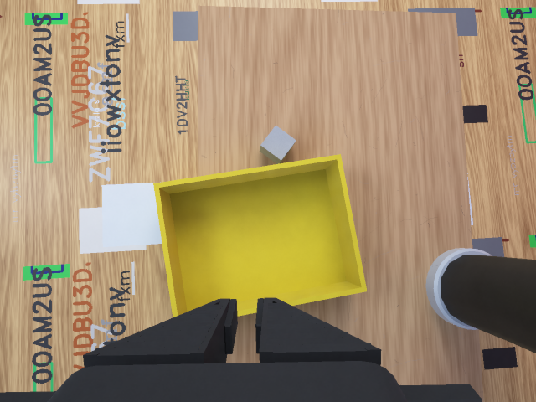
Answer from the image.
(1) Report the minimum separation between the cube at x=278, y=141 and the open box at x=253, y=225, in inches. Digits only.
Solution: 0.3
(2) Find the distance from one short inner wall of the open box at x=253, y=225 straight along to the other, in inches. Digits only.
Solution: 7.1
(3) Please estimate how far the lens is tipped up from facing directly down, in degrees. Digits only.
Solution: 7
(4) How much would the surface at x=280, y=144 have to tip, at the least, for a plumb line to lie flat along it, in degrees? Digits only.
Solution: 90
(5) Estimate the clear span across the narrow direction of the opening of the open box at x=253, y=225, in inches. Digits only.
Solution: 5.1
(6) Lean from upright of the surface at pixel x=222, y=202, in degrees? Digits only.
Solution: 90
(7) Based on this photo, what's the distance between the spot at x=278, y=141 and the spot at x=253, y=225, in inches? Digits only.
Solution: 3.8
